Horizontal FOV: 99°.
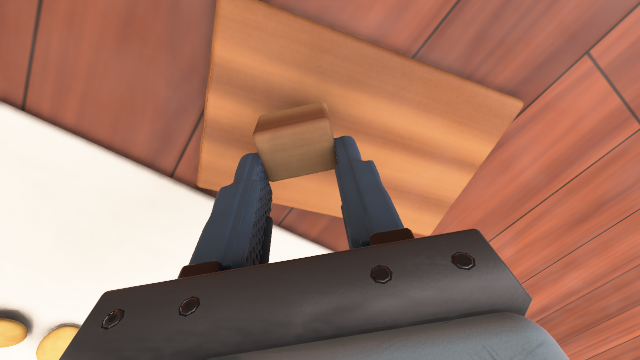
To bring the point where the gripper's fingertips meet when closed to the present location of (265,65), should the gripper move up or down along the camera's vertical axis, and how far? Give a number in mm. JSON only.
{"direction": "up", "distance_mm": 65}

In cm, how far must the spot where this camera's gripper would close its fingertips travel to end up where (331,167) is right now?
1.7

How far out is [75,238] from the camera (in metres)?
0.24

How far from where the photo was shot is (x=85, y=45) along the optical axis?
170 mm

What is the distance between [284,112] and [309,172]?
3.6cm

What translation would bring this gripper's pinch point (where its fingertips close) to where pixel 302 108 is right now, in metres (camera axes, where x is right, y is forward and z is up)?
(0.001, -0.001, 0.032)

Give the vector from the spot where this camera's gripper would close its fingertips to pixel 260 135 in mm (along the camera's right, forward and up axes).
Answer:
(-19, -18, 15)

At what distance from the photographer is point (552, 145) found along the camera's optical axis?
232mm

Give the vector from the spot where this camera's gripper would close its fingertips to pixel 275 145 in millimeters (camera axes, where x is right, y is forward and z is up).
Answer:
(-12, -15, 10)

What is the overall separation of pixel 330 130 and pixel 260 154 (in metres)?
0.04

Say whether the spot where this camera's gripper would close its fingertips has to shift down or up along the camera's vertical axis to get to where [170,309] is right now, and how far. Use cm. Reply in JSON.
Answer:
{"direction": "down", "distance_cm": 3.6}

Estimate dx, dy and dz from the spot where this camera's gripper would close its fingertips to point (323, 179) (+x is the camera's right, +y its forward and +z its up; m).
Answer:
(0.013, 0.070, -0.007)

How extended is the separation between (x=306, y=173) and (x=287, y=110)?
0.04 meters

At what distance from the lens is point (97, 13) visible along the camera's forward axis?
16.1cm

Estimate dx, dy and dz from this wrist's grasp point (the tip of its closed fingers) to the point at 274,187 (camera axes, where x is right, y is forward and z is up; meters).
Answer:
(-0.027, 0.071, -0.013)

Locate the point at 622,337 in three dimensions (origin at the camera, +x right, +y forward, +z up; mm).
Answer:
(478, 436, -249)

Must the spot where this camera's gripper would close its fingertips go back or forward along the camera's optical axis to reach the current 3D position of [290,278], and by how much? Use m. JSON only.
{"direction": "back", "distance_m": 0.090}

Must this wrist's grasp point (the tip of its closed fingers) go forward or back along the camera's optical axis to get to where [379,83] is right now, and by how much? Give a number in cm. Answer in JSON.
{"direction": "forward", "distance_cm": 3.2}

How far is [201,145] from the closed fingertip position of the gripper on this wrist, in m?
0.09

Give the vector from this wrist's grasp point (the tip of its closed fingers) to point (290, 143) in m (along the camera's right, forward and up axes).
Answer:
(-0.005, -0.015, 0.011)
